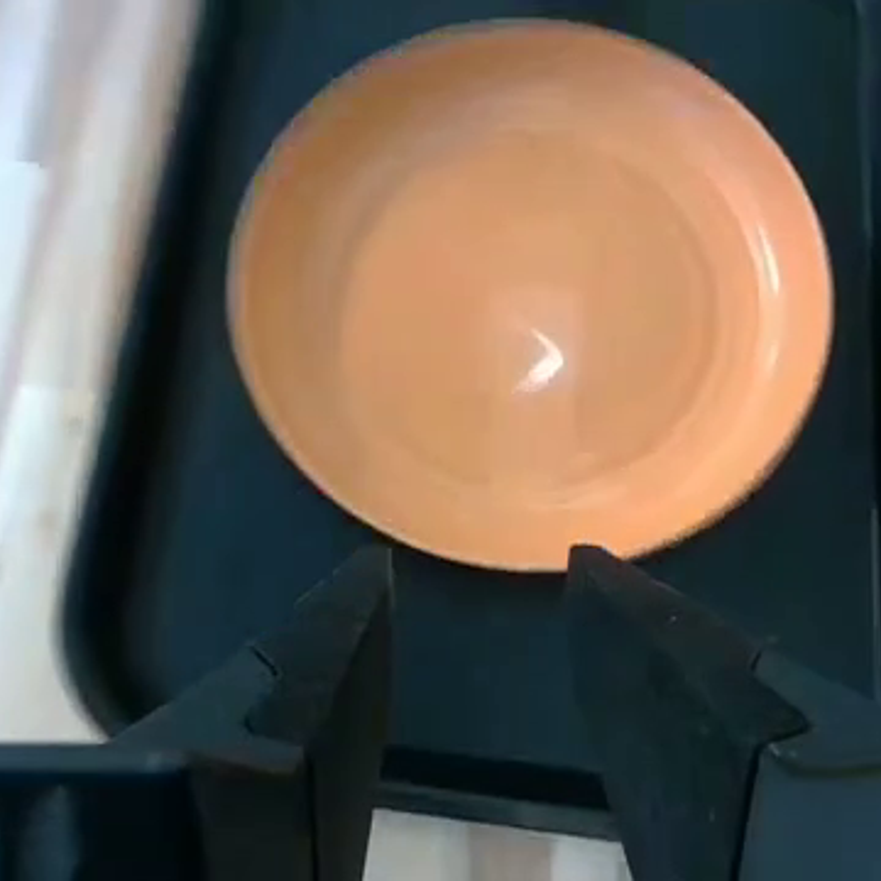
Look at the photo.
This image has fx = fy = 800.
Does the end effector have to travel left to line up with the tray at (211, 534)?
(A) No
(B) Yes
B
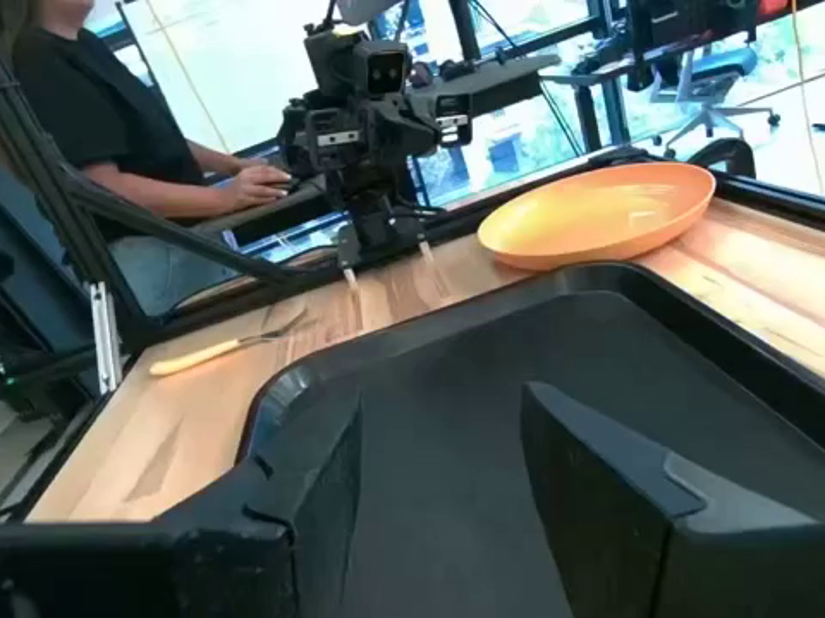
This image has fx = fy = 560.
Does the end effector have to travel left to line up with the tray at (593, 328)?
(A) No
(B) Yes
A
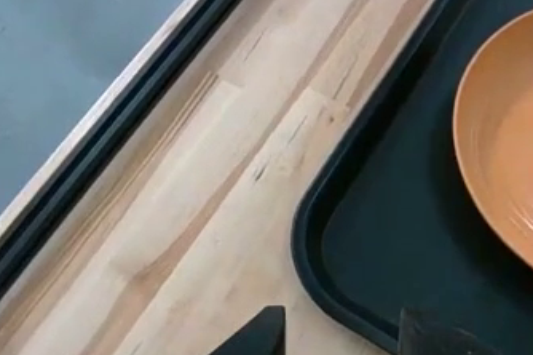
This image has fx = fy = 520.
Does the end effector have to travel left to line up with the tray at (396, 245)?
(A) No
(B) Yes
A
